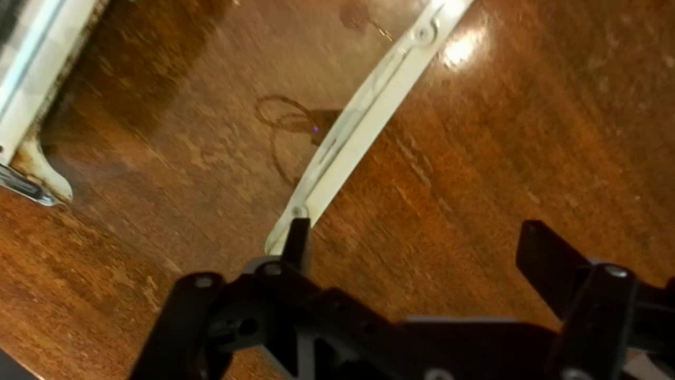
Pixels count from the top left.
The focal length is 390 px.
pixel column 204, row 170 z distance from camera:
25.8 centimeters
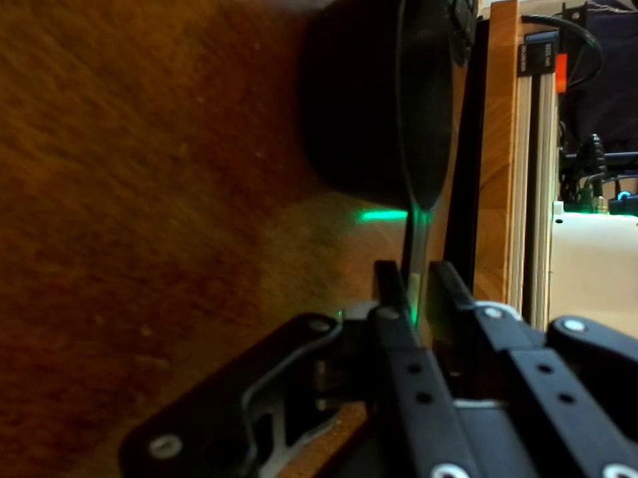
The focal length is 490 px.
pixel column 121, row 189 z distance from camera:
10.5 centimeters
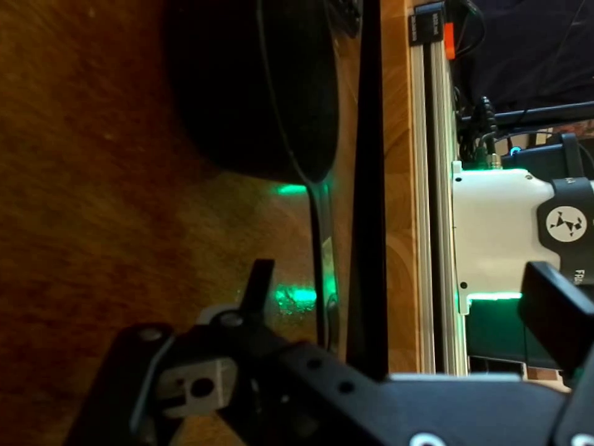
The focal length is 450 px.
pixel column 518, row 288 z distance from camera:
47.7 centimeters
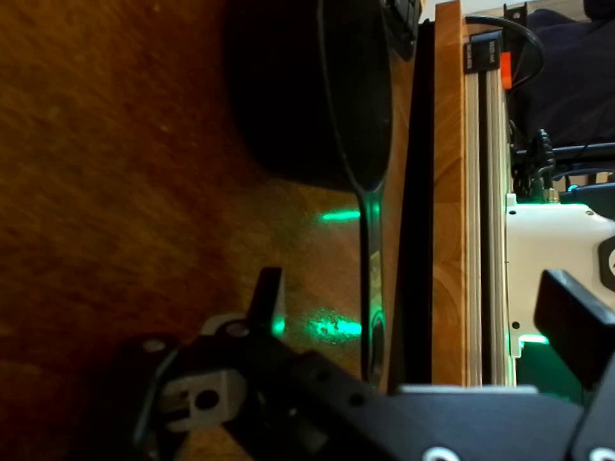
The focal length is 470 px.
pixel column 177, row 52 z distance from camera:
13.7 centimeters
